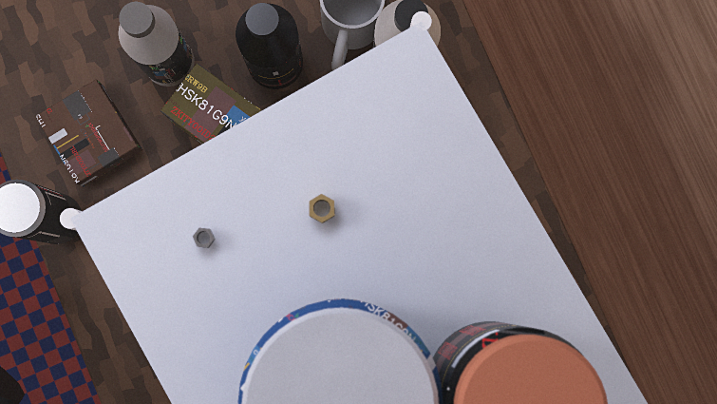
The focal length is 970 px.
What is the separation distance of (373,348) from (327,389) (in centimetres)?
2.4

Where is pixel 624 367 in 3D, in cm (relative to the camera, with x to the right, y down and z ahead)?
(13.6, 8.4, 49.4)

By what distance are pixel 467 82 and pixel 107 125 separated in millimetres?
380

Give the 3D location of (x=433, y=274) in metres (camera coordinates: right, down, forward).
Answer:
(0.039, 0.037, 0.498)

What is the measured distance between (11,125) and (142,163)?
0.145 meters

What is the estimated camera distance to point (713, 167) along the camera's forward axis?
1.135 m

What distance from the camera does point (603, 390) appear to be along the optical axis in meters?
0.377

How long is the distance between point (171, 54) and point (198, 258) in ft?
1.577

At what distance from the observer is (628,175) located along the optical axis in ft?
4.717

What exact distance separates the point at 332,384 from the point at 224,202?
0.150 meters

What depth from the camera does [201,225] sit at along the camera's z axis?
1.636 ft

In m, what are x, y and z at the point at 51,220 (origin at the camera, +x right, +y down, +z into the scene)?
(-0.289, 0.017, 0.912)

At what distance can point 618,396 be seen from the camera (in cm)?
49.3

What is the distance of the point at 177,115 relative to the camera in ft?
3.127

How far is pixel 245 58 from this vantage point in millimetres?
937

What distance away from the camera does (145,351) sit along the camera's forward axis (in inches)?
19.38

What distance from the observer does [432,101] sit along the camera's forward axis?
50.6 centimetres

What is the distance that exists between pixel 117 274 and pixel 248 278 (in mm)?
67
